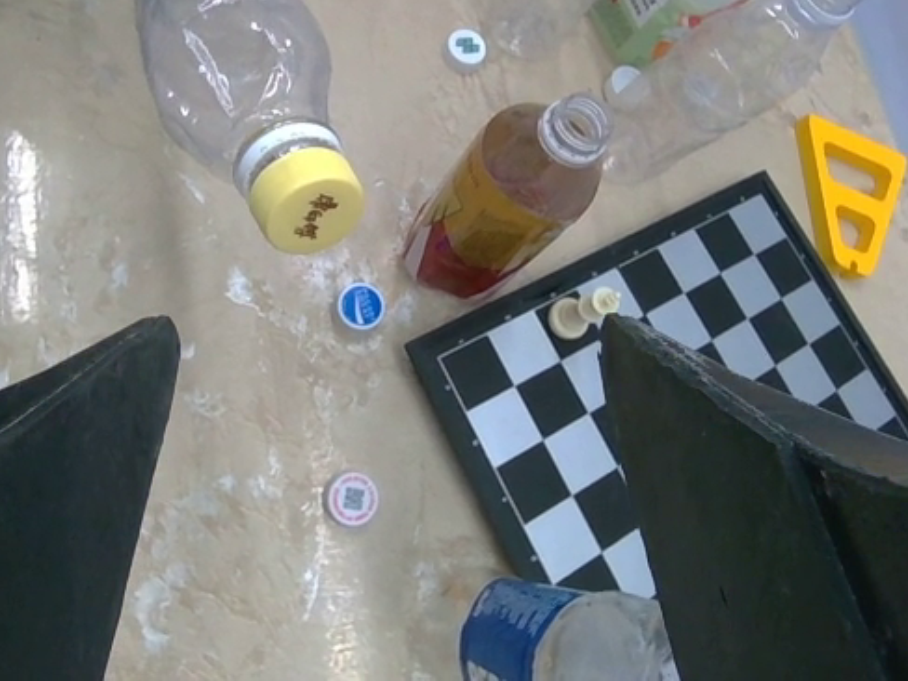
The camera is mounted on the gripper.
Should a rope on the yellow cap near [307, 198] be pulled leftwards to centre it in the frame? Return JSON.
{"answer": "no"}

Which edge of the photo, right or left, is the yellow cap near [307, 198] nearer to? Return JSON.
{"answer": "left"}

